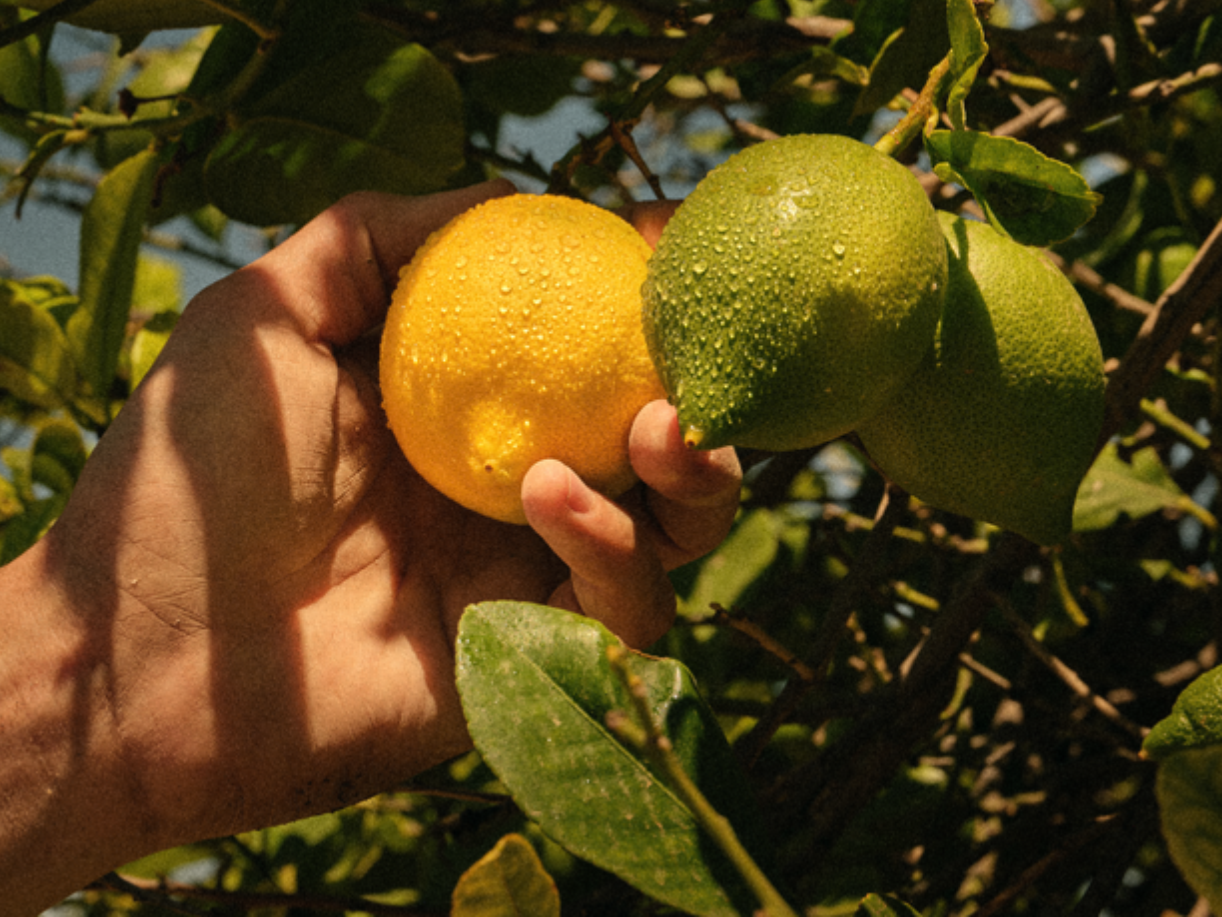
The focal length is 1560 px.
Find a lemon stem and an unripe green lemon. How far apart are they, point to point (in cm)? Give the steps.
Lemon stem: pixel (941, 70), depth ≈ 31.3 cm
Unripe green lemon: pixel (999, 394), depth ≈ 32.2 cm
Offset in the image plane ≈ 6.6 cm
Depth offset = 32.2 − 31.3 = 0.9 cm
Straight-line distance = √(offset in the image plane² + depth offset²) = √(6.6² + 0.9²) = 6.7 cm
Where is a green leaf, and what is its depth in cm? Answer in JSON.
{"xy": [110, 266], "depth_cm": 44.2}
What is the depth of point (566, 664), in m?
0.31
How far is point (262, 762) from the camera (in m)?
0.41
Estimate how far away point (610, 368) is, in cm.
35.4
